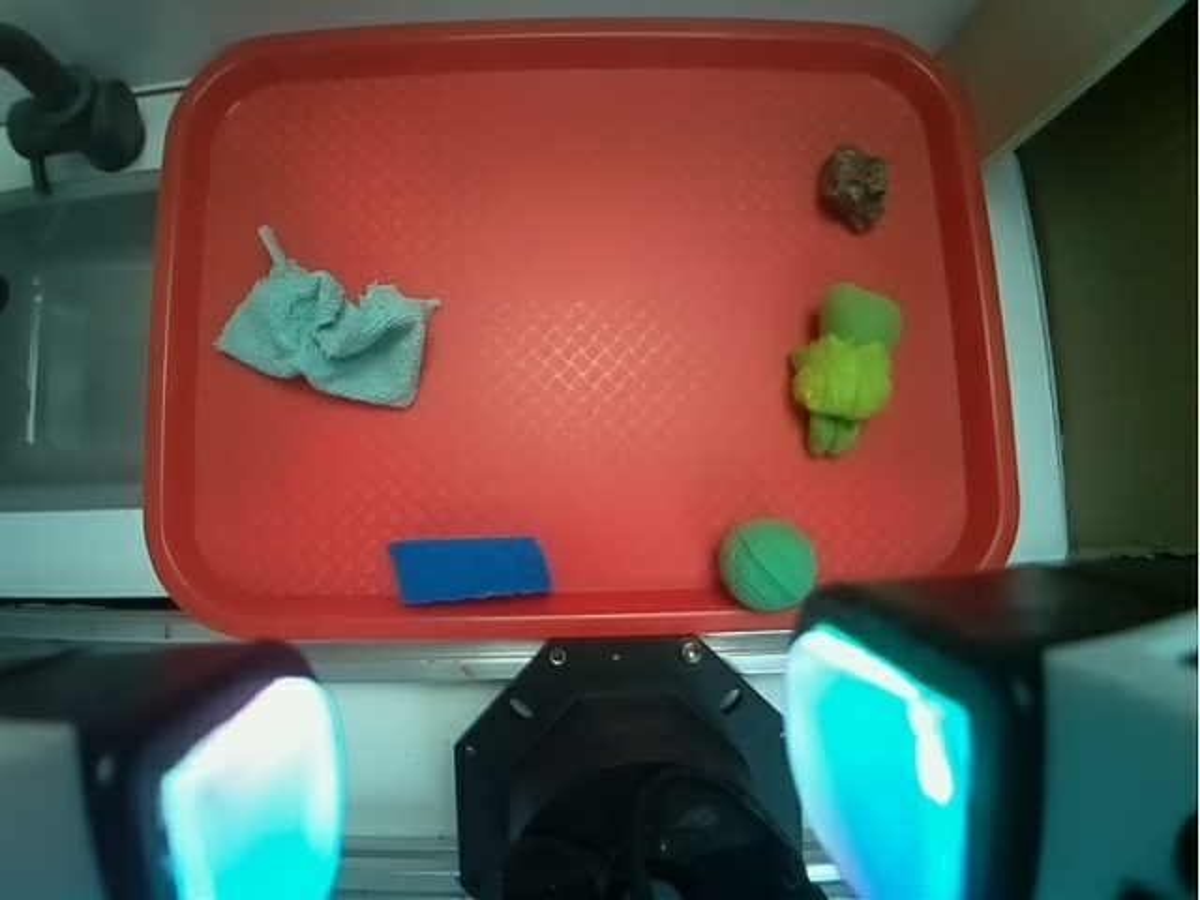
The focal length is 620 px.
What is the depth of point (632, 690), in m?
0.27
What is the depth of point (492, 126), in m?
0.32
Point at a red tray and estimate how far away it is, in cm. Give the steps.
Pixel: (563, 75)
Endpoints: (153, 338), (998, 321)
Size in pixels = √((998 − 153)² + (338 − 321)²) = 845 px
True size ≈ 41.4 cm
Distance = focal length × true size ÷ size in pixels = 620 × 41.4 ÷ 845 = 30.4 cm
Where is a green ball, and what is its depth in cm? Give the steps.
Pixel: (767, 563)
Endpoints: (735, 598), (799, 533)
Size in pixels = √((799 − 735)² + (598 − 533)²) = 91 px
True size ≈ 4.0 cm
Distance = focal length × true size ÷ size in pixels = 620 × 4.0 ÷ 91 = 27.3 cm
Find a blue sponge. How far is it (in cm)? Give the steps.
Pixel: (467, 567)
Endpoints: (397, 573), (548, 568)
Size in pixels = √((548 − 397)² + (573 − 568)²) = 151 px
True size ≈ 7.0 cm
Distance = focal length × true size ÷ size in pixels = 620 × 7.0 ÷ 151 = 28.7 cm
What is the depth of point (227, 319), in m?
0.31
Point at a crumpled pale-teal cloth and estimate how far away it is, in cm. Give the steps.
Pixel: (330, 340)
Endpoints: (248, 294), (421, 362)
Size in pixels = √((421 − 248)² + (362 − 294)²) = 186 px
True size ≈ 9.4 cm
Distance = focal length × true size ÷ size in pixels = 620 × 9.4 ÷ 186 = 31.3 cm
